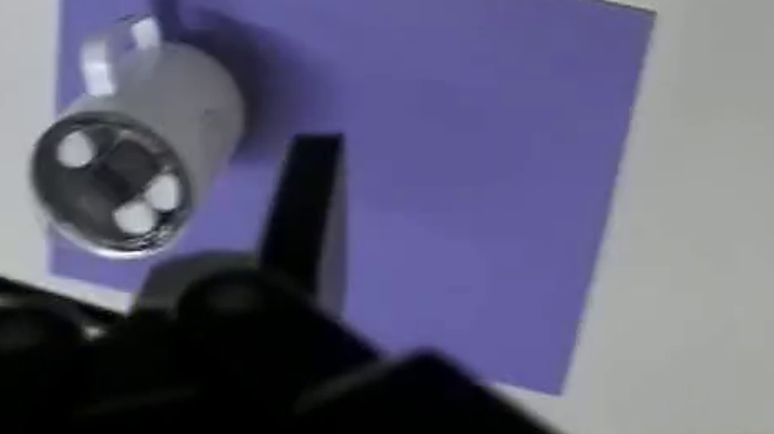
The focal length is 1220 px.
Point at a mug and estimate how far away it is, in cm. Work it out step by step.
Pixel: (130, 153)
Edges: (66, 238), (191, 47)
Size in pixels = sqrt((191 - 66)^2 + (238 - 47)^2) = 228 px
True size: about 11.9 cm
Depth = focal length * true size / size in pixels = 1220 * 11.9 / 228 = 63.7 cm
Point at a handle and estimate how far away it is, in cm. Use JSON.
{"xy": [137, 29], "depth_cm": 66.8}
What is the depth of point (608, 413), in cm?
75.6
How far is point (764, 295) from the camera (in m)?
0.71
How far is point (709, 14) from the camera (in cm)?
64.2
